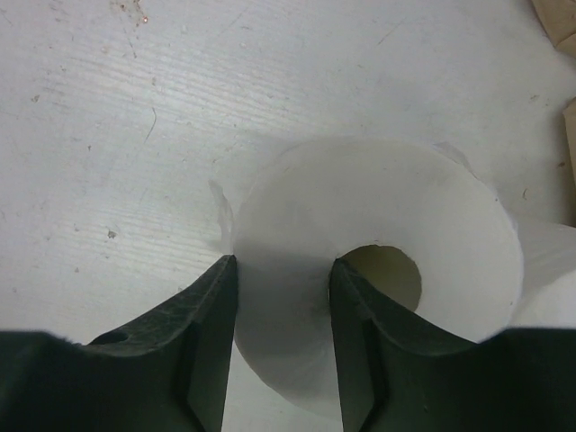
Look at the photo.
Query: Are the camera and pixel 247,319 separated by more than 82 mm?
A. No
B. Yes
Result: B. Yes
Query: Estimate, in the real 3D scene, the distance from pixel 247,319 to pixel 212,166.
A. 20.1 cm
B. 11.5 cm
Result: B. 11.5 cm
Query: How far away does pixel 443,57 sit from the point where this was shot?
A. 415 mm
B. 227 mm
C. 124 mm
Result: B. 227 mm
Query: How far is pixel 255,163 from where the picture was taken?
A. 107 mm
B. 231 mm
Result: B. 231 mm
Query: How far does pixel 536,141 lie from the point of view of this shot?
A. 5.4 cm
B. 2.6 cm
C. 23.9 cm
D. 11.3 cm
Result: C. 23.9 cm
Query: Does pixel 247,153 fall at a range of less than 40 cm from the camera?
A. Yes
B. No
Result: A. Yes
